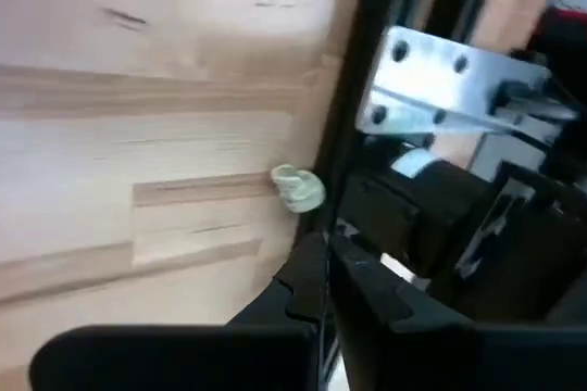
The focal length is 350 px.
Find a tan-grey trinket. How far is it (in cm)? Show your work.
Pixel: (299, 188)
Edge pixels: (288, 164), (311, 210)
Size in pixels = √((311 − 288)² + (210 − 164)²) = 51 px
Real size ≈ 2.7 cm
Distance = focal length × real size / size in pixels = 350 × 2.7 / 51 = 18.5 cm
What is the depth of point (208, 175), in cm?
16.2
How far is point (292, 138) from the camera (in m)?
0.181
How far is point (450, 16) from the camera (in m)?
0.180
